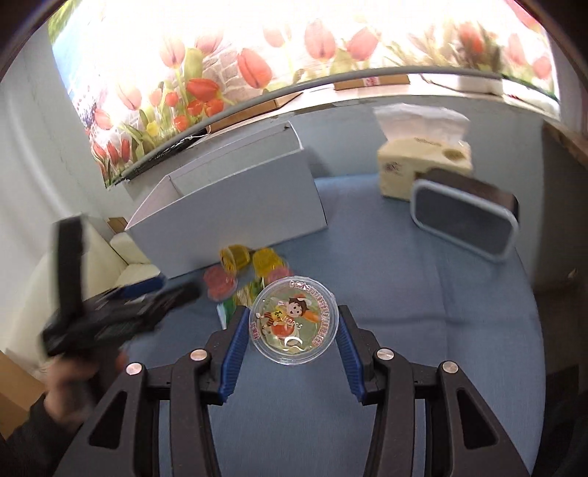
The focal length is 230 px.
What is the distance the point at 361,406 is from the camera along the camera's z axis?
152 millimetres

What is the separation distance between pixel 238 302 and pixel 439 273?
22.9cm

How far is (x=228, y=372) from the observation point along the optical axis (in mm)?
71

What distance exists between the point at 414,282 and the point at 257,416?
0.681 ft

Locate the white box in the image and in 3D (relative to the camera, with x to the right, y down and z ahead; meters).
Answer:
(235,198), at (-0.067, -0.068, 0.270)

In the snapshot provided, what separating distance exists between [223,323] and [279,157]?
0.20m

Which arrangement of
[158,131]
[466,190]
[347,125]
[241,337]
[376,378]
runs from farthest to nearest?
[158,131], [347,125], [466,190], [241,337], [376,378]

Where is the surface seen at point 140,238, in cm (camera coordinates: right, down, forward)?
(-23.0, -2.3, 29.1)

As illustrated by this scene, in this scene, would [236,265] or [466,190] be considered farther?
[236,265]

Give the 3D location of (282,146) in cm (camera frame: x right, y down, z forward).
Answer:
(-1.5, -21.2, 41.4)

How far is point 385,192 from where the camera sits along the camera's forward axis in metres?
0.31

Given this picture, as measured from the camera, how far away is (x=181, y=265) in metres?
0.34

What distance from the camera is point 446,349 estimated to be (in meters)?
0.15

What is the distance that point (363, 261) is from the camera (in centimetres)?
25.5

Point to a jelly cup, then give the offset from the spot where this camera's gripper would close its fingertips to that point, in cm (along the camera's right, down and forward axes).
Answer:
[293, 319], offset (0.1, -0.3, -1.9)

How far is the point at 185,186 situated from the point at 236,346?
46.1cm

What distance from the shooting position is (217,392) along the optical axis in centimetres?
6.1

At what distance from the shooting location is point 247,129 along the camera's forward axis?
478 millimetres

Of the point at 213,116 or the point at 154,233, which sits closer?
the point at 154,233
